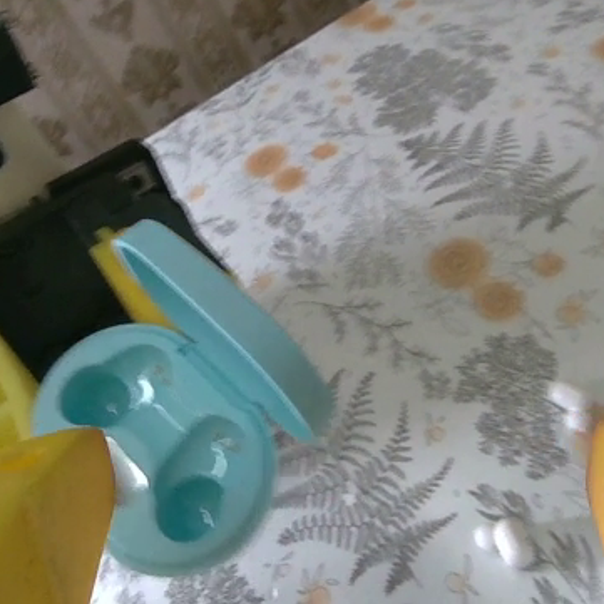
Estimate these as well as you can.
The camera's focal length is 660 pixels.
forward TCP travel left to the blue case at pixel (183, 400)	42mm.
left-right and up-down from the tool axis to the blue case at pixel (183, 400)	36mm to the left / 27mm down.
